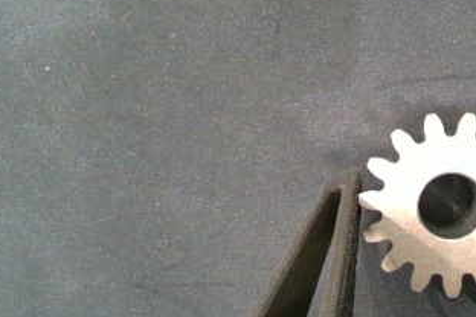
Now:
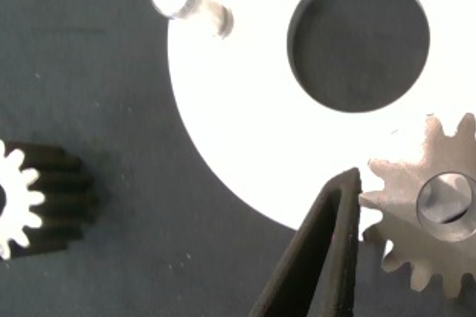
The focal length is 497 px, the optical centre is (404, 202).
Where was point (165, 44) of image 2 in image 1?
out of view
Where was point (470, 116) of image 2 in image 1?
moved
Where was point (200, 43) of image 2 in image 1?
out of view
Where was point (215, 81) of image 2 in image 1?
out of view
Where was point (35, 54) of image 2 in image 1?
out of view
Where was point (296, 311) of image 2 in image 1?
on the gripper
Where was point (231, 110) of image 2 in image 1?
out of view
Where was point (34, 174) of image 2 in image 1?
out of view
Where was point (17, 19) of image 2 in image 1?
out of view
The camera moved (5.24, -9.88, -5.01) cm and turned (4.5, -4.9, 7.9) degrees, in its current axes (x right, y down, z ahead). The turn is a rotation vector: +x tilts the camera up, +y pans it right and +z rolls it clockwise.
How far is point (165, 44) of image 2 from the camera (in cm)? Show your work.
Match in image 1: out of view, so can't triangulate
Depth by eye ≈ 18.5 cm
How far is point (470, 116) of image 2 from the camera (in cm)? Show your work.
Match in image 1: it moved, so can't triangulate
Depth by eye ≈ 10.5 cm
